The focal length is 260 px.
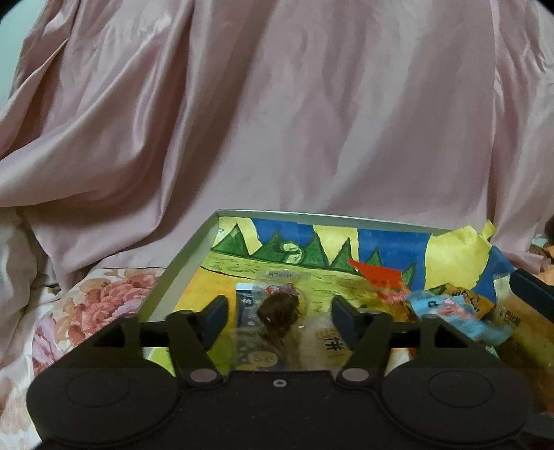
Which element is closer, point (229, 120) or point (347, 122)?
point (347, 122)

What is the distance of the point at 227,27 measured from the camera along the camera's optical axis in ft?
0.759

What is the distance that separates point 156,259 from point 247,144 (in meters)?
0.216

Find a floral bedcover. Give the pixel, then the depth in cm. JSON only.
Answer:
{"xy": [100, 305], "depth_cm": 20.6}

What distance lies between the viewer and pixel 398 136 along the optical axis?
32.6cm

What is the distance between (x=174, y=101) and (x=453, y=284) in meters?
0.396

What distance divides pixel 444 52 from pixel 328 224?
0.317m

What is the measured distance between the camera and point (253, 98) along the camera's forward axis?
0.357m

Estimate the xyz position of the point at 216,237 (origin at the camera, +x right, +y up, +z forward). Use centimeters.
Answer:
(-7.7, 0.0, 30.7)

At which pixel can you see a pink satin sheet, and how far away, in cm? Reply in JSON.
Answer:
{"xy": [294, 121], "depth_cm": 35.5}

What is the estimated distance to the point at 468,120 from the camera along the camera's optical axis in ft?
1.027

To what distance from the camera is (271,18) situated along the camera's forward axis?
300 mm

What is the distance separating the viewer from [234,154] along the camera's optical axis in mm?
383

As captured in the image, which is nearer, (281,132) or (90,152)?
(90,152)

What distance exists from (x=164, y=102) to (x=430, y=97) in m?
0.362

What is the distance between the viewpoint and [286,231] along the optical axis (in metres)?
0.309

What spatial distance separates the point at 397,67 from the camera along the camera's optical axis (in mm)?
269

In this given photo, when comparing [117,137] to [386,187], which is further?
[386,187]

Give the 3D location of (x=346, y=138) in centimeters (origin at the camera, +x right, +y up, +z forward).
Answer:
(9.5, 14.2, 34.1)
